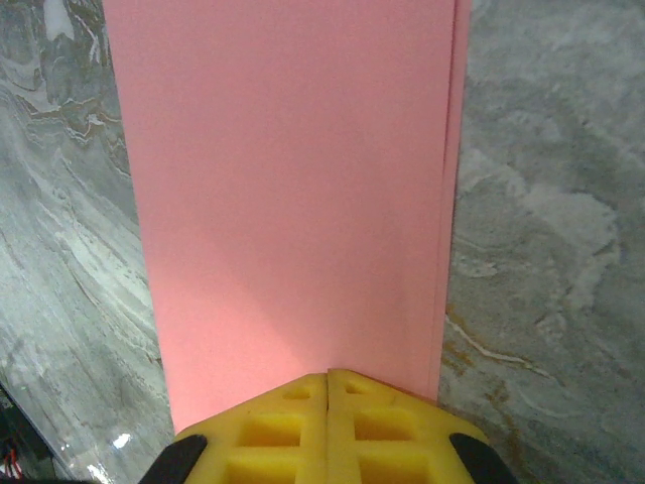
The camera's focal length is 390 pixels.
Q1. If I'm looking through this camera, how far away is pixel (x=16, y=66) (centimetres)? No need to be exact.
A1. Approx. 16 centimetres

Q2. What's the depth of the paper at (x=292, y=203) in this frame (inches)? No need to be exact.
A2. Approx. 3 inches

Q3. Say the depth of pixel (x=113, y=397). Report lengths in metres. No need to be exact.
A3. Approx. 0.19 metres

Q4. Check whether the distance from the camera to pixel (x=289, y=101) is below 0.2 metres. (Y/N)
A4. Y

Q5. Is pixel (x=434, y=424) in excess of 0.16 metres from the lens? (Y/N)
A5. N

